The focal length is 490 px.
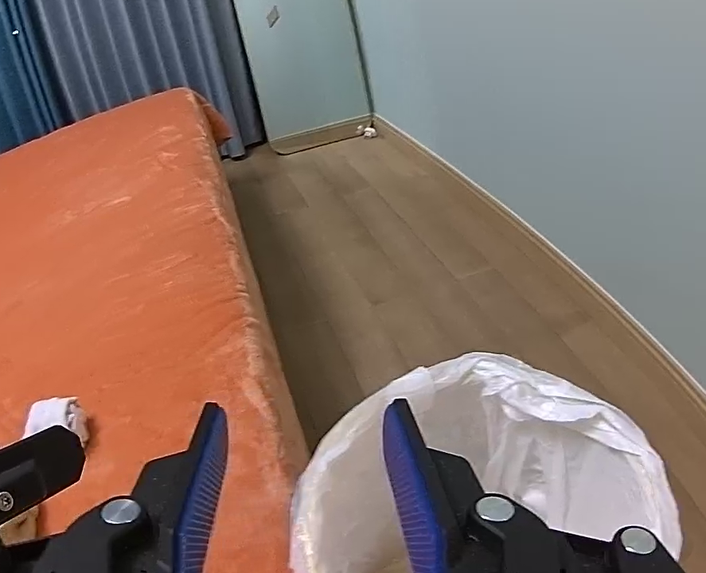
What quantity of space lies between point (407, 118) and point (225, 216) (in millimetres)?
1310

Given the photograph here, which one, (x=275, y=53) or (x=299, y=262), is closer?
(x=299, y=262)

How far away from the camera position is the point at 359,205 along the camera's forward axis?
1.676m

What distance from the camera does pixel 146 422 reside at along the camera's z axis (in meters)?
0.409

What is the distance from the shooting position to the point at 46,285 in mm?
624

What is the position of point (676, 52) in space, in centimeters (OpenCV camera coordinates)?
(58.2, -40.9, 65.9)

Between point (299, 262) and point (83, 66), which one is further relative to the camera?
point (83, 66)

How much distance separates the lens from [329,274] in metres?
1.388

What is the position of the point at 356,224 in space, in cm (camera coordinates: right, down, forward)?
(1.1, -20.0, 158.2)

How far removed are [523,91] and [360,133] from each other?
113.2 centimetres

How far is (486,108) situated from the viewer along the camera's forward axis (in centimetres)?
133.6

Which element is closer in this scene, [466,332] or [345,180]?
[466,332]

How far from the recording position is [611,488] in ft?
1.047

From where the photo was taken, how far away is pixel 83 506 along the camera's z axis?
340 mm

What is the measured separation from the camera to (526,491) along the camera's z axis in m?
0.406

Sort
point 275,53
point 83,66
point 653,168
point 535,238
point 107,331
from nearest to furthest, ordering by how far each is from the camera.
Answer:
point 107,331
point 653,168
point 535,238
point 83,66
point 275,53

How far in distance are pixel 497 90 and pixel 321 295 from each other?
2.457 feet

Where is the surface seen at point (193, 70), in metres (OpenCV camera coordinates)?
(-0.655, -0.917, 1.864)

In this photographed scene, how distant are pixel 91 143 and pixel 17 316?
2.496 ft

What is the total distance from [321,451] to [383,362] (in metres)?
0.779

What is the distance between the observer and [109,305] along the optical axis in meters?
0.561

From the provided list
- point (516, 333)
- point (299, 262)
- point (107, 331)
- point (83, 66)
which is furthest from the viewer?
point (83, 66)

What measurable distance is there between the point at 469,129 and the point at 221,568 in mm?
1437
